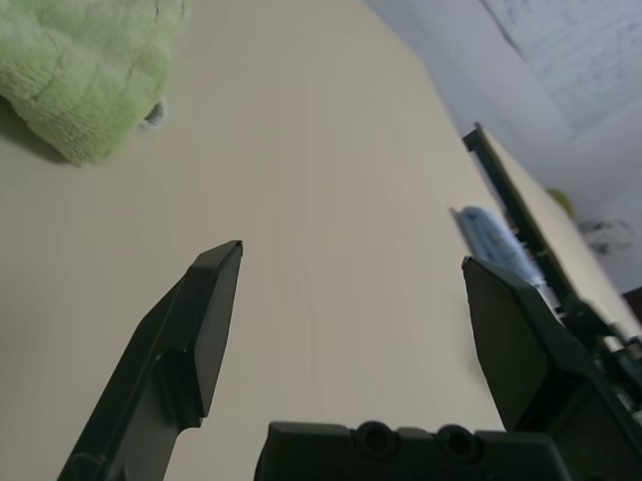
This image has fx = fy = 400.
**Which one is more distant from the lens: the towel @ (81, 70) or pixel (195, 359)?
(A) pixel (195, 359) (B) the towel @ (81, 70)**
(B) the towel @ (81, 70)

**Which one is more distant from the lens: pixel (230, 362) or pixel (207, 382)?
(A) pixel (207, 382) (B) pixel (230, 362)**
(B) pixel (230, 362)

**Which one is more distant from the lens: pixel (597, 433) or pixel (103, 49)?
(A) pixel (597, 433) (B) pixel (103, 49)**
(B) pixel (103, 49)

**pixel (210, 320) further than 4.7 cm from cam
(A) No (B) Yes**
(B) Yes

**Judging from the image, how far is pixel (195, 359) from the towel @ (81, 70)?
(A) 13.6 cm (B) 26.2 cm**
(A) 13.6 cm

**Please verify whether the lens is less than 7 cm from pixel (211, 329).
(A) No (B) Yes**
(A) No

